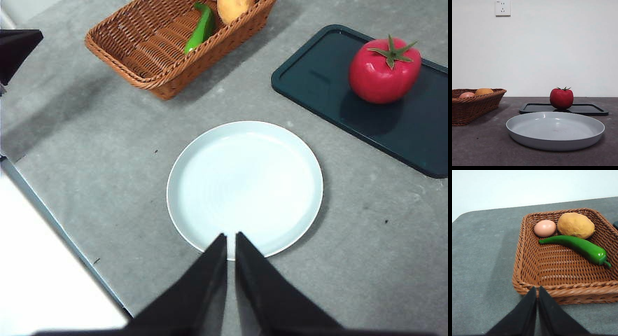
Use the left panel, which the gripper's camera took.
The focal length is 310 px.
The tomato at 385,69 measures 7.6 cm across.
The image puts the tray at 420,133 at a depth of 38.6 cm.
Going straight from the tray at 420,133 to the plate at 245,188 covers 22.3 cm.
